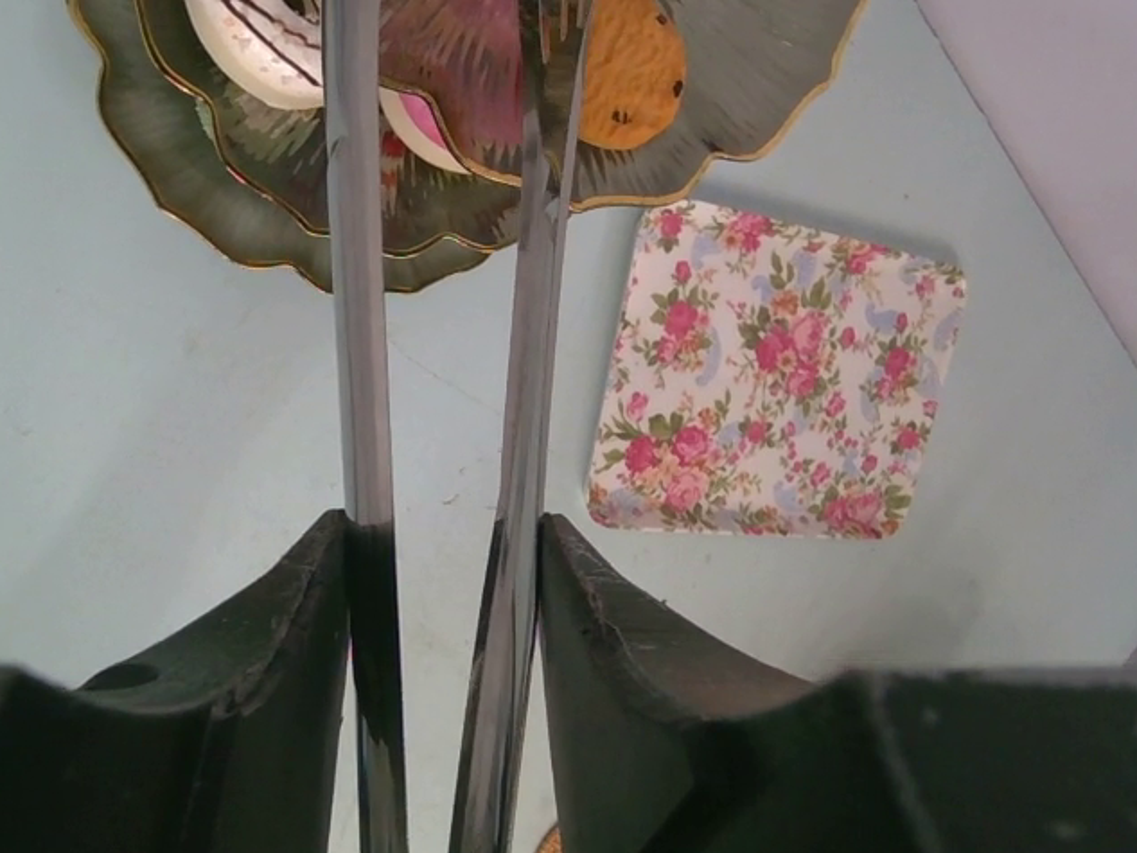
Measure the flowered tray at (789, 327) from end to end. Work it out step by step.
True size ≈ 21.6 cm
Edges: (748, 531), (808, 228)
Size in pixels = √((808 − 748)² + (531 − 228)²) = 309 px
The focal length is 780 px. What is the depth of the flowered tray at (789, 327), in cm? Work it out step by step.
Depth = focal length × true size / size in pixels = 780 × 21.6 / 309 = 54.5 cm
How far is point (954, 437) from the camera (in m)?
0.63
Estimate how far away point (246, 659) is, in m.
0.08
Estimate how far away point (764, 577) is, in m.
0.59
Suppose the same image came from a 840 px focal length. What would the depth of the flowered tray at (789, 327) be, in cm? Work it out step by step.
Depth = focal length × true size / size in pixels = 840 × 21.6 / 309 = 58.7 cm
